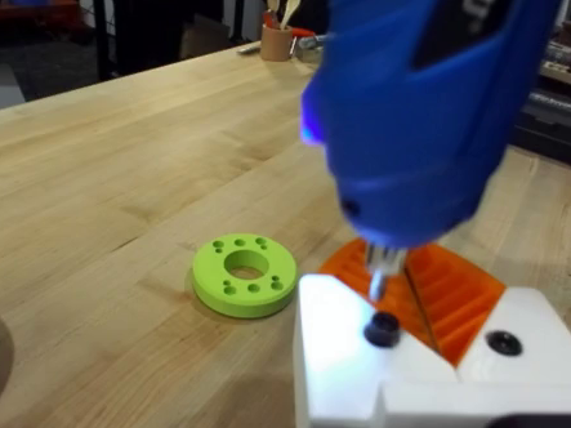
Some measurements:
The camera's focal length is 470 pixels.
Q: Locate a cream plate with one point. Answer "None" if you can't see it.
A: None
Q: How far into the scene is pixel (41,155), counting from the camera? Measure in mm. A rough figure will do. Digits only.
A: 498
